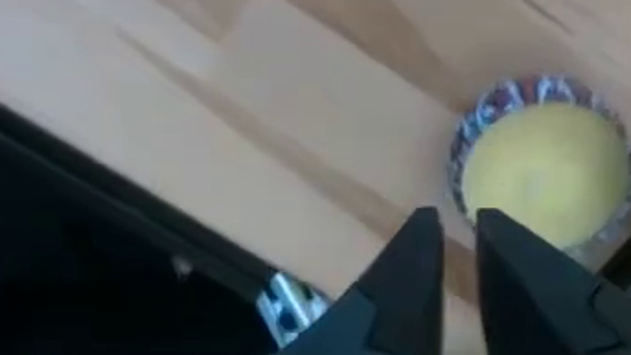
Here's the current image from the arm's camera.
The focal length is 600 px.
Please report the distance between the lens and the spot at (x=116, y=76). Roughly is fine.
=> 24 centimeters
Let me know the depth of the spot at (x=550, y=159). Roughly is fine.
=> 21 centimeters
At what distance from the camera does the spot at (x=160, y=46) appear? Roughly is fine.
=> 23 centimeters
